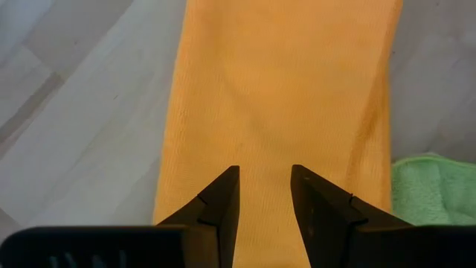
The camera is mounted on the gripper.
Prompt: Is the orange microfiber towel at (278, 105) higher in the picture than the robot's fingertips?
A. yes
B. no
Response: A. yes

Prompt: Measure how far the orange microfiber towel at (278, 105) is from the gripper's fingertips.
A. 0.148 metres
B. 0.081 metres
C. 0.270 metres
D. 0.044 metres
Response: B. 0.081 metres

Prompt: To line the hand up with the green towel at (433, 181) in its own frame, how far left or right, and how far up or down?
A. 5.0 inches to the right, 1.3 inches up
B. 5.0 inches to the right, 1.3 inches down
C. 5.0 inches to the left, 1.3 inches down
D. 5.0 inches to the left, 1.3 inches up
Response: B. 5.0 inches to the right, 1.3 inches down

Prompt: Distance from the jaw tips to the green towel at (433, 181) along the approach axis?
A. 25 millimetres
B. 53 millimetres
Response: B. 53 millimetres

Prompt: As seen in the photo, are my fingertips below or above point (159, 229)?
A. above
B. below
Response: A. above

